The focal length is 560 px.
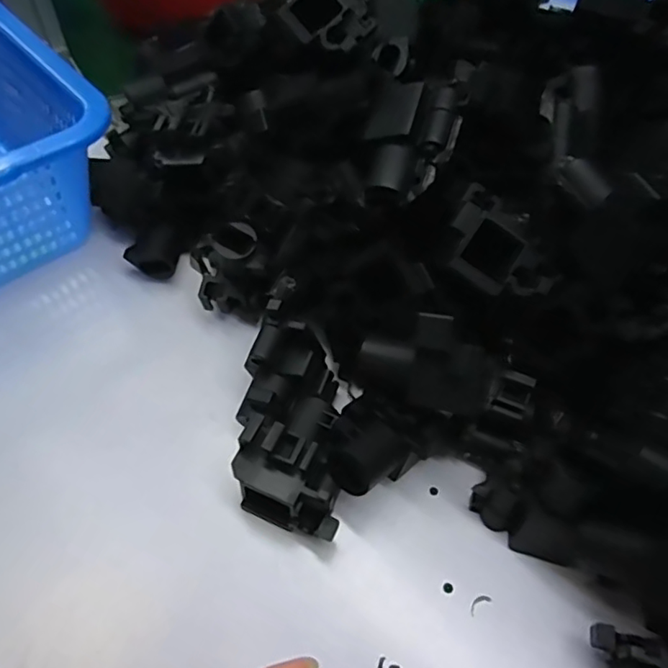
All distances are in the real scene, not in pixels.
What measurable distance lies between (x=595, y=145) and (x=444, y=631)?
29.4 cm

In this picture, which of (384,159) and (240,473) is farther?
(384,159)

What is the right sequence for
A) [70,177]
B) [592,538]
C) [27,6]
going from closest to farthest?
[592,538] → [70,177] → [27,6]

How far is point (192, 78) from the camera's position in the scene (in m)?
0.439

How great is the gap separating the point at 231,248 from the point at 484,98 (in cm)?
18.6

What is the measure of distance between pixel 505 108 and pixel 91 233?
1.061ft

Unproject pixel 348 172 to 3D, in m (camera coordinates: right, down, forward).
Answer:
(0.010, -0.111, 0.381)

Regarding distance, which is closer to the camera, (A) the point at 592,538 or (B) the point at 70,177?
(A) the point at 592,538

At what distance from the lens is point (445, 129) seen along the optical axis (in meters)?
0.331

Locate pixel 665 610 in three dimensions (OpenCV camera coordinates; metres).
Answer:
(0.157, 0.130, 0.263)

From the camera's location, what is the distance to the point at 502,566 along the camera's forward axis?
12.24 inches

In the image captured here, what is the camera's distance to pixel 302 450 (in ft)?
0.998

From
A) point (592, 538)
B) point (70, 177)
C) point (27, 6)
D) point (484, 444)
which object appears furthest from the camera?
point (27, 6)

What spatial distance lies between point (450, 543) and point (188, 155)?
12.05 inches

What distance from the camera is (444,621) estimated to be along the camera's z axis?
294 millimetres

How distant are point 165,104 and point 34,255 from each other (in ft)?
0.502

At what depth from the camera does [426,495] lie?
0.334 metres

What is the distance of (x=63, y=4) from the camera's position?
0.779 metres

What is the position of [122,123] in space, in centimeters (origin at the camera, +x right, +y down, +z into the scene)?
(-18.6, -18.4, 48.7)

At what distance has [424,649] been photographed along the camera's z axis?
28.6 cm

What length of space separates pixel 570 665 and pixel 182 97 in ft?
1.488

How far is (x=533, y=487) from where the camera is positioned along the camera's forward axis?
292 millimetres
